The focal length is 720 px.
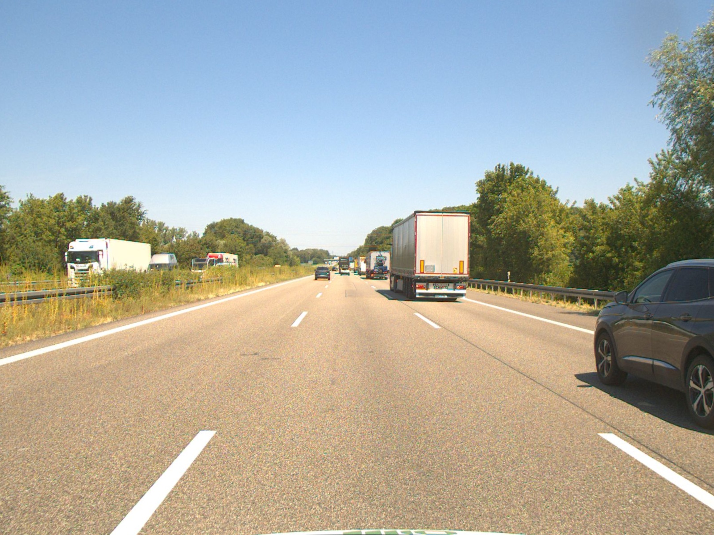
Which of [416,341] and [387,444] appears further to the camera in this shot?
[416,341]

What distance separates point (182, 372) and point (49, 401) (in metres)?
2.49

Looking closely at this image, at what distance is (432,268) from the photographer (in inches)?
1261

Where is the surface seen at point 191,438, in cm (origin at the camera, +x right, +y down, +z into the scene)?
(-147, 145, 643)

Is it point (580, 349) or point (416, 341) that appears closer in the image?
point (580, 349)

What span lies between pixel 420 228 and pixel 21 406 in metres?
25.1

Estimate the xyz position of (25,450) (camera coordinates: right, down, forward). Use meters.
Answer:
(-2.72, 1.44, 5.94)

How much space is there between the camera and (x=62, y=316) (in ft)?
55.1

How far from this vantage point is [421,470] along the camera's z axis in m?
5.41

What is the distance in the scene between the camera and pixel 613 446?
6259 millimetres

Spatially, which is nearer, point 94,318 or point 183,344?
point 183,344

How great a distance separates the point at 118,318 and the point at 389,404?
45.4 ft

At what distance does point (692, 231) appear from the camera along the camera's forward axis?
2654 cm

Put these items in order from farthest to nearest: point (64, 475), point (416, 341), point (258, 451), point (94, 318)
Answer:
point (94, 318) → point (416, 341) → point (258, 451) → point (64, 475)

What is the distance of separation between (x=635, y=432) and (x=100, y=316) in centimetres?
1646

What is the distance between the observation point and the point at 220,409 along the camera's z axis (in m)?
7.65

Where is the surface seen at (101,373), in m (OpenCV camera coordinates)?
(-3.55, 1.40, 10.07)

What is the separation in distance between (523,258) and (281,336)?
3814cm

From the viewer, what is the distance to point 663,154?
2773cm

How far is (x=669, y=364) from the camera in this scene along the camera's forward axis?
315 inches

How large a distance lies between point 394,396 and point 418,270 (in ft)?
76.6

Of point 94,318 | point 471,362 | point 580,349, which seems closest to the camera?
point 471,362

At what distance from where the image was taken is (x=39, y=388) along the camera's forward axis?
8920mm
